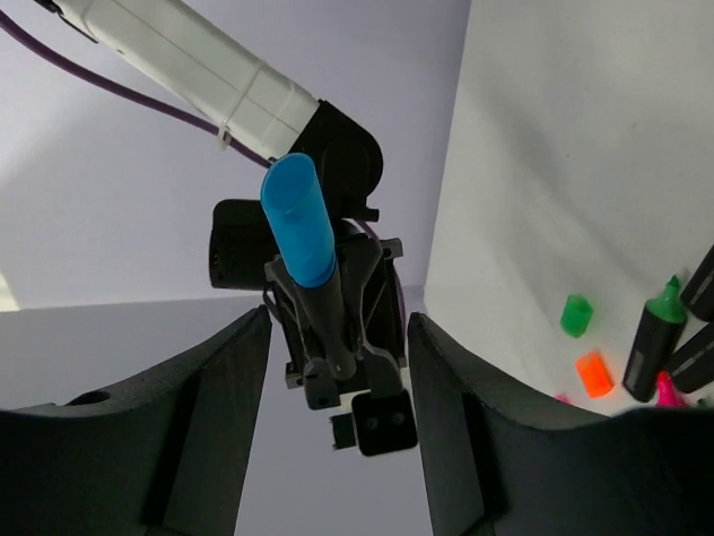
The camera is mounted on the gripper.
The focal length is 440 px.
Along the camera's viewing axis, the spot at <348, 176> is 30.9 centimetres out.
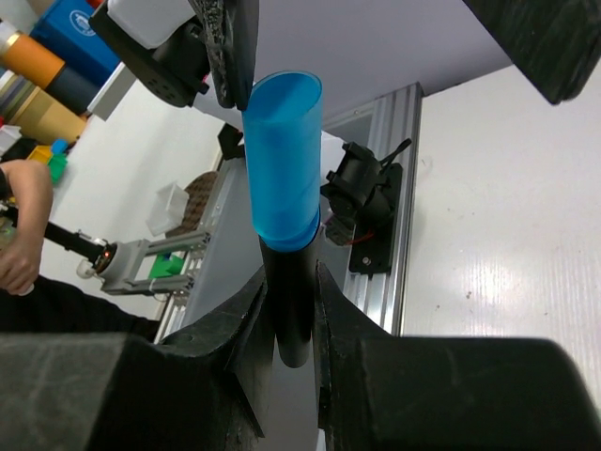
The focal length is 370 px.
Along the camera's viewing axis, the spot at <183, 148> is 255.7 centimetres out.
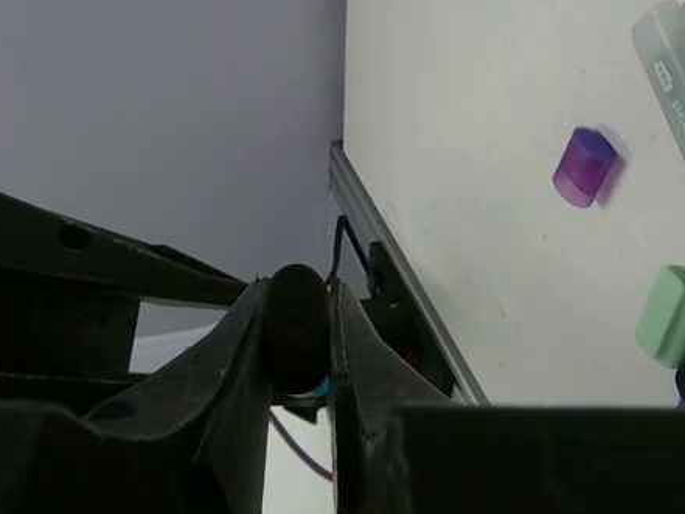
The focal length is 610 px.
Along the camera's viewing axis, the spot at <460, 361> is 51.2 centimetres out.
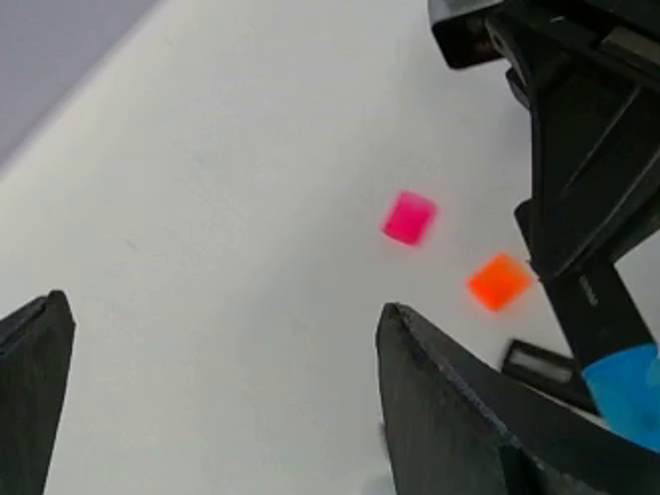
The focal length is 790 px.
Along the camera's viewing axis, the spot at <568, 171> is 30.6 centimetres out.
